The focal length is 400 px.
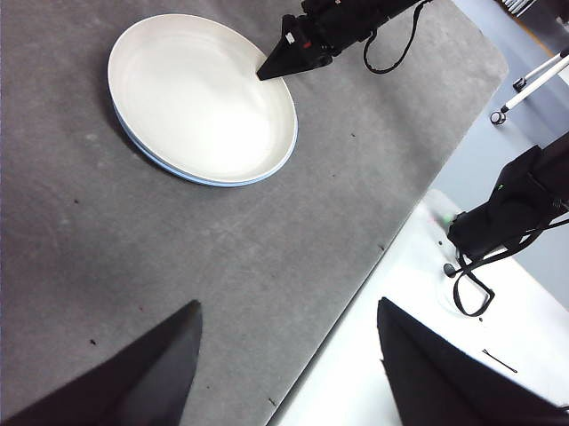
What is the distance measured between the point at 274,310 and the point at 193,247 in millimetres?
100

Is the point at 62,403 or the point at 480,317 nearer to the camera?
the point at 62,403

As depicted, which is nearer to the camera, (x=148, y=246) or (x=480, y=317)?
(x=148, y=246)

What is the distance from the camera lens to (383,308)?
11.4 centimetres

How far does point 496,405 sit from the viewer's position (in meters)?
0.07

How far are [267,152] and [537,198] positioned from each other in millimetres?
298

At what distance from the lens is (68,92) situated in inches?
15.52

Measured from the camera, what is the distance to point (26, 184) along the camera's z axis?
34.1 centimetres

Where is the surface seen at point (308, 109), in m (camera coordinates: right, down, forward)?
(0.022, -0.137, 0.532)

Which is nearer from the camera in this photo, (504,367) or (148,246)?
(148,246)

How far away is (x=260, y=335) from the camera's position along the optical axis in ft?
1.24

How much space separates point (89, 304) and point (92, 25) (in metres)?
0.30

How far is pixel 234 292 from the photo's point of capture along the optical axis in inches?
15.13

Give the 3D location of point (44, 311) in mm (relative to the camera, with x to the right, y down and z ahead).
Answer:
(-189, 75, 310)

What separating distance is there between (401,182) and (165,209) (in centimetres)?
31.8

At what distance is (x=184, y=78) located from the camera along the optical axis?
1.497 ft

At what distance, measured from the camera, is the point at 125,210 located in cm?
37.0

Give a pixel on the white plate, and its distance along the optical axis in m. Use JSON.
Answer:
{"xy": [196, 98], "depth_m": 0.453}
